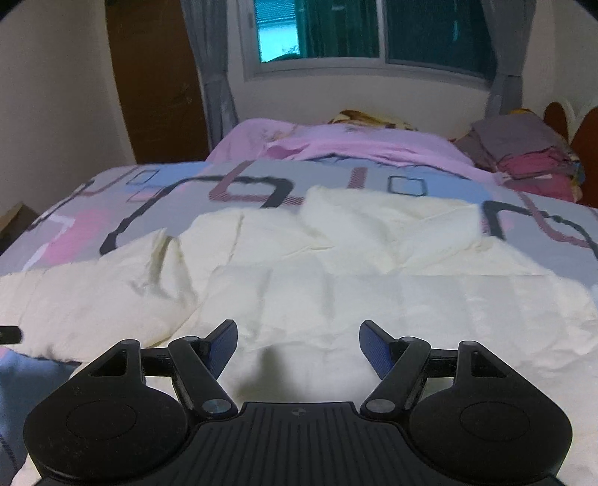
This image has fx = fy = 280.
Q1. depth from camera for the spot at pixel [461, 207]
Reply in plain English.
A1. From the lens, the spot at pixel [461, 207] is about 282 mm away.

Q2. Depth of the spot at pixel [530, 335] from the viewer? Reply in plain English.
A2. The estimated depth of the spot at pixel [530, 335] from the camera is 182 mm.

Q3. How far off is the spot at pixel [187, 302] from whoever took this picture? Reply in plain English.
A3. The distance from the camera to the spot at pixel [187, 302] is 249 mm.

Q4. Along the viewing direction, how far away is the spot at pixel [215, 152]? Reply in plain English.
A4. Along the camera's viewing axis, the spot at pixel [215, 152] is 1084 mm out.

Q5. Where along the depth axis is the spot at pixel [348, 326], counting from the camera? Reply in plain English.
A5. From the viewpoint of this photo, the spot at pixel [348, 326] is 224 mm away.

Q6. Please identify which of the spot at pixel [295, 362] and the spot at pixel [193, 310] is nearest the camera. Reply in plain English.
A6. Between the spot at pixel [295, 362] and the spot at pixel [193, 310], the one that comes first in depth is the spot at pixel [295, 362].

